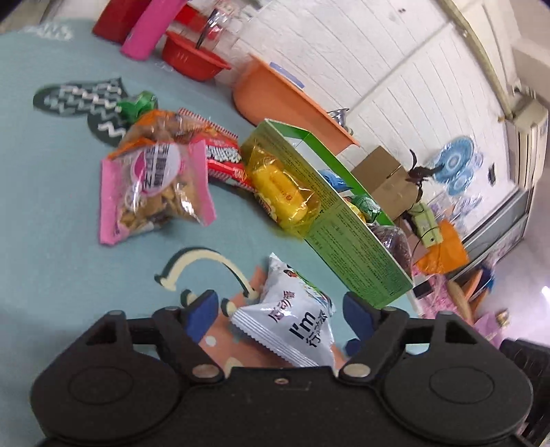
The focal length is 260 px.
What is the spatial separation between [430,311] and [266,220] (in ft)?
3.265

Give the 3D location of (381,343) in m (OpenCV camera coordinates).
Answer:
(0.032, 0.034, 0.072)

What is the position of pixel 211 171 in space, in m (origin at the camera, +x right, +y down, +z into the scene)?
(-0.070, -0.063, 0.240)

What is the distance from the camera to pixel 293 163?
0.975ft

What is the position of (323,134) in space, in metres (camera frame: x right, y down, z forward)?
(0.092, -0.226, 0.534)

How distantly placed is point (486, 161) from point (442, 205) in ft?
1.448

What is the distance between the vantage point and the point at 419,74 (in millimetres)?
700

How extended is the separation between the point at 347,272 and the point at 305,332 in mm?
178

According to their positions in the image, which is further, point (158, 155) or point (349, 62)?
point (349, 62)

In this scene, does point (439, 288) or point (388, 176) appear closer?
point (388, 176)

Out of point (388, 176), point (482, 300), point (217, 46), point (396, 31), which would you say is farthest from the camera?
point (482, 300)

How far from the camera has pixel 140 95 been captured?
205 millimetres

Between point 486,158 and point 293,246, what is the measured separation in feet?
5.152

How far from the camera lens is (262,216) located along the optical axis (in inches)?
11.47

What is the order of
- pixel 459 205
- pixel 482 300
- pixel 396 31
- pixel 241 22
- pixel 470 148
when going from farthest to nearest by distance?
pixel 482 300, pixel 459 205, pixel 470 148, pixel 396 31, pixel 241 22

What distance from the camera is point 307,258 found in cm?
30.0

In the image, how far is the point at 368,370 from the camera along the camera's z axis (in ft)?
0.195

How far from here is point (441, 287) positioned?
5.074ft

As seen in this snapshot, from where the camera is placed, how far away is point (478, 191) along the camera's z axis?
1373 millimetres

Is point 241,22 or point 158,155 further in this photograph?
point 241,22

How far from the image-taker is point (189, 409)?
0.149ft

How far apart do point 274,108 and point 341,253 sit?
13.28 inches

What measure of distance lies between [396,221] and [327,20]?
0.853 metres
